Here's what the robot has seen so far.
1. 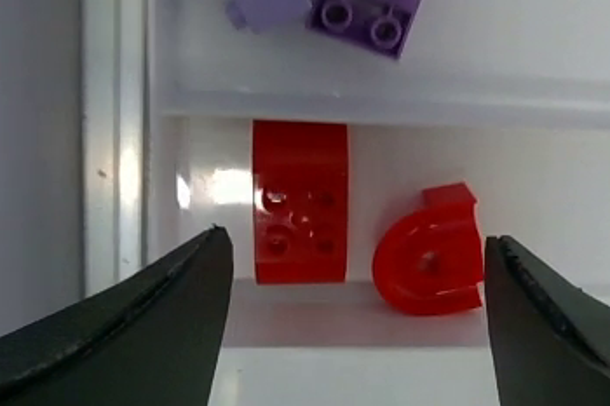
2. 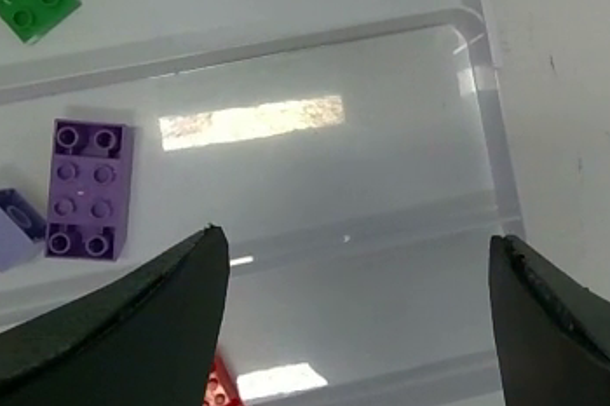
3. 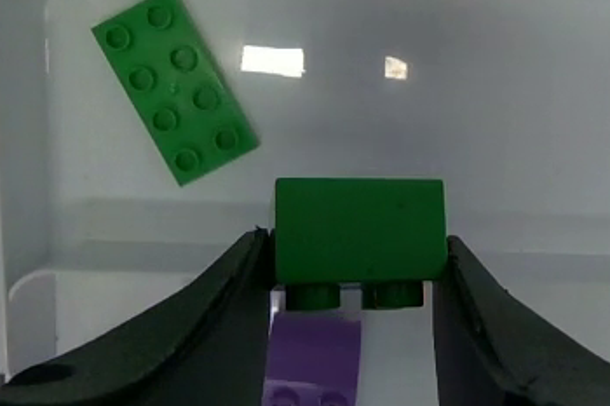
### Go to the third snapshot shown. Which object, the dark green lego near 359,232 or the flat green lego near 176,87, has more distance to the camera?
The flat green lego, by depth.

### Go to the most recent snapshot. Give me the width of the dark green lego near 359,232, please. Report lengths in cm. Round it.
I'd put it at 2 cm.

